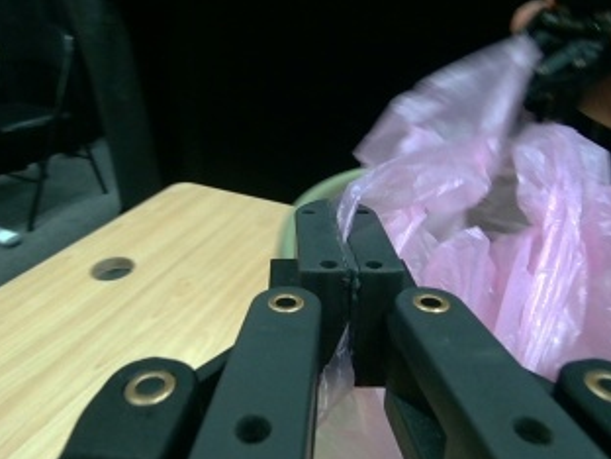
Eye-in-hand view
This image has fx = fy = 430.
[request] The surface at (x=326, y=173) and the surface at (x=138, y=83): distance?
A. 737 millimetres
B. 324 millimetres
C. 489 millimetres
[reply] A. 737 millimetres
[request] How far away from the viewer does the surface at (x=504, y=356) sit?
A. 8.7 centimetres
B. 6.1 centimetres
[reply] B. 6.1 centimetres
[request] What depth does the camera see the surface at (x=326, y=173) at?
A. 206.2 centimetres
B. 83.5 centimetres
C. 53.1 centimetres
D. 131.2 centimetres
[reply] D. 131.2 centimetres
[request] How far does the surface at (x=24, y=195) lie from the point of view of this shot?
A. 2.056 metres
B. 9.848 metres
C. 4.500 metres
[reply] A. 2.056 metres
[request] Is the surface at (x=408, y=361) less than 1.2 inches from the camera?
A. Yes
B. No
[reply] B. No
